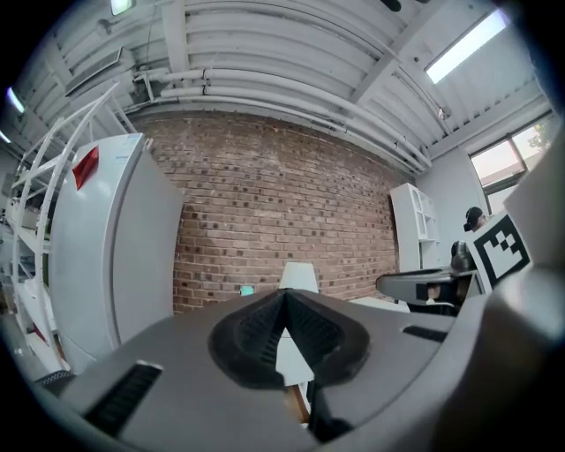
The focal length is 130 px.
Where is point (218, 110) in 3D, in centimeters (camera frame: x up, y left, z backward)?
(117.4, 65.6, -102.3)

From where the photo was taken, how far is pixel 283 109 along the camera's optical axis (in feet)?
3.367

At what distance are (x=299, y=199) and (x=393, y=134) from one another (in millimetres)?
1491

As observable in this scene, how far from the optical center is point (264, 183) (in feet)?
3.281

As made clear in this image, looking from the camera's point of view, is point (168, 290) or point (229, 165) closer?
point (168, 290)

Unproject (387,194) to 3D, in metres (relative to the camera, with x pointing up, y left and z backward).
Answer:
(0.408, -1.363, -1.448)

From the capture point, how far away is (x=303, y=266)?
0.628m

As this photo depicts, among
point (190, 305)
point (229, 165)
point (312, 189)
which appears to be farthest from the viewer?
point (312, 189)

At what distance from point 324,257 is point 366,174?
116.6cm

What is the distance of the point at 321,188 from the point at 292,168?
315mm

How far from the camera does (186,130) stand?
89.5cm

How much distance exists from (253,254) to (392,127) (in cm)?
241.1

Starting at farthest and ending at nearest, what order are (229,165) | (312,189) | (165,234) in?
(312,189)
(229,165)
(165,234)

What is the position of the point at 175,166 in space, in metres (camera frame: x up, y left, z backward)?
(0.468, 0.845, -0.824)

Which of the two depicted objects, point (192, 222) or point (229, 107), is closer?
point (192, 222)

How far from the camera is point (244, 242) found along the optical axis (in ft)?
2.878

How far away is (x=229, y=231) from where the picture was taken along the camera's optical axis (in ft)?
2.835

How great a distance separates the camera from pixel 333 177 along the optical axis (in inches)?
47.68

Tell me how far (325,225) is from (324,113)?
1.127 m

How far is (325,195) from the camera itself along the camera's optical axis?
1.137 metres

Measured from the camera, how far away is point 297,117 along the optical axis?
1219 mm

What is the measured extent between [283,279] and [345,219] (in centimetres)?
83.2

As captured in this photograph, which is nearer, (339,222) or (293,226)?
(293,226)
